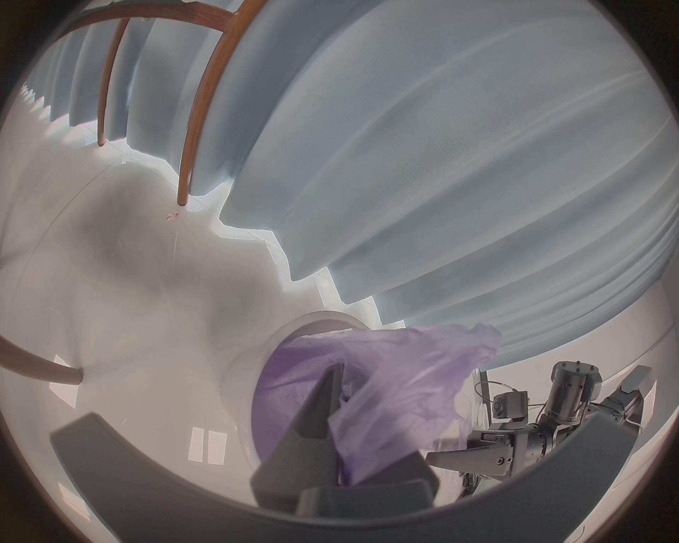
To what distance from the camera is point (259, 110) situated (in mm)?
263

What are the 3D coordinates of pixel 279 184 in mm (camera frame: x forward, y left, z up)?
(336, 119, 176)

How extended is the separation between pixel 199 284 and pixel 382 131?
0.455 m

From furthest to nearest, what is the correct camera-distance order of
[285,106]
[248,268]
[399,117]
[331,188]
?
[248,268] → [331,188] → [399,117] → [285,106]

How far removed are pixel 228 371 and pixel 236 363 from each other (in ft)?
0.070

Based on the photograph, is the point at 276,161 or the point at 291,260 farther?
the point at 291,260

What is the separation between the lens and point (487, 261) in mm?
415

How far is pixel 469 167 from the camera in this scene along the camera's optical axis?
20.4 cm

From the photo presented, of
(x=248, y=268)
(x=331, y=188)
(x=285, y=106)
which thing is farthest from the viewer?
(x=248, y=268)

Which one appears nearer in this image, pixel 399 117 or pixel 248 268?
pixel 399 117

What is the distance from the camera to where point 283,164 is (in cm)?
29.1

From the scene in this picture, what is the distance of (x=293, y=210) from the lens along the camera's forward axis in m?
0.423

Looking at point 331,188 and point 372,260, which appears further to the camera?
point 372,260

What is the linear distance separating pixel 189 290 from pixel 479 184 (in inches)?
24.32

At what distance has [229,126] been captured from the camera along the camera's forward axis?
24.4cm

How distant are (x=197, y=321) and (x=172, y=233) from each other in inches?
7.96

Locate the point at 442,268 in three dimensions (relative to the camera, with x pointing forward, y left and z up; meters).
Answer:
(0.502, -0.305, 0.011)

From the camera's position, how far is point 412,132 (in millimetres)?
234

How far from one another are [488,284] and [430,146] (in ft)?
1.318

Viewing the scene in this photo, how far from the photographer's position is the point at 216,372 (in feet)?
0.922

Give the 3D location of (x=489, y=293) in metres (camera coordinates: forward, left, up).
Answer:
(0.539, -0.537, -0.077)

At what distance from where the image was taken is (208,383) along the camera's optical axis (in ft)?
0.859

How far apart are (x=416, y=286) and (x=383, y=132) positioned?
446 millimetres
